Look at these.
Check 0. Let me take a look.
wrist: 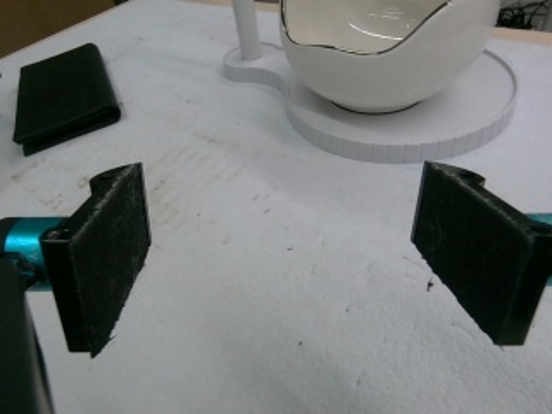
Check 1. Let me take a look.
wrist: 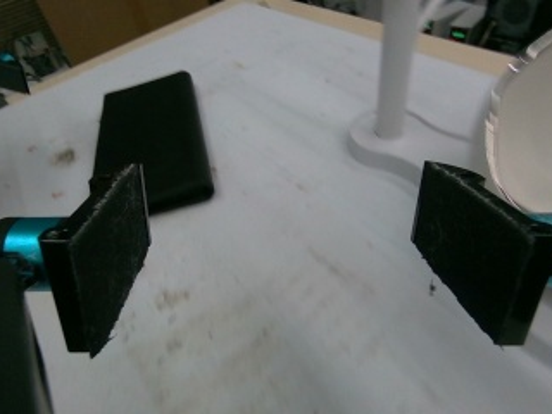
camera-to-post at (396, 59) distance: 24.1 centimeters.
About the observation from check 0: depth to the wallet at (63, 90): 36.2 centimeters.
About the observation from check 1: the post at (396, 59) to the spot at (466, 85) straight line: 12.9 centimeters.
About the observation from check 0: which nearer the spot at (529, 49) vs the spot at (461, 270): The spot at (461, 270).
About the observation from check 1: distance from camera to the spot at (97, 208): 7.9 centimeters.
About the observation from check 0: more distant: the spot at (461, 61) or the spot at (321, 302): The spot at (461, 61).
